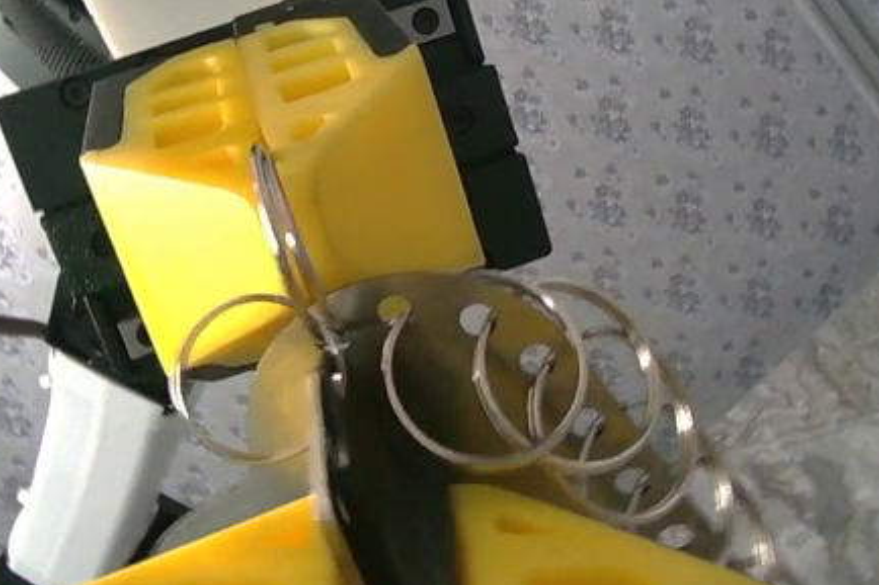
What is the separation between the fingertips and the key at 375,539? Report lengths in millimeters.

Roughly 12 mm.

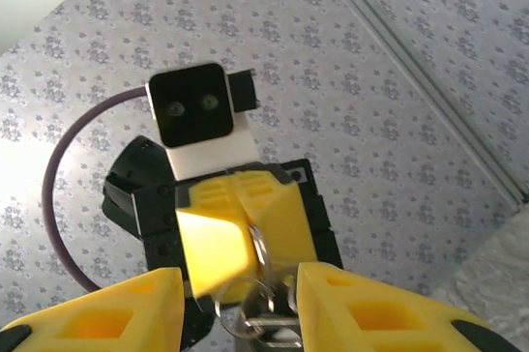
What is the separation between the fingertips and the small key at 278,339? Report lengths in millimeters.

Roughly 48 mm.

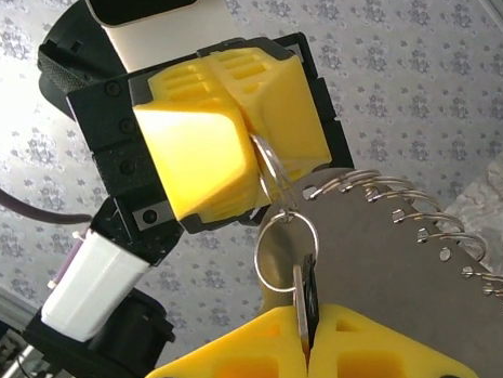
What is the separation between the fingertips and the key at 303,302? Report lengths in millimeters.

Roughly 13 mm.

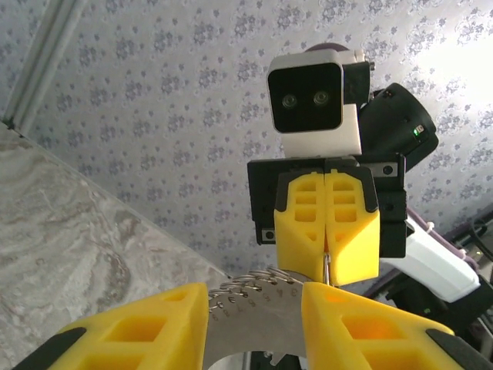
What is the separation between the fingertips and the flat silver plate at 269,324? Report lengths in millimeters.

Roughly 33 mm.

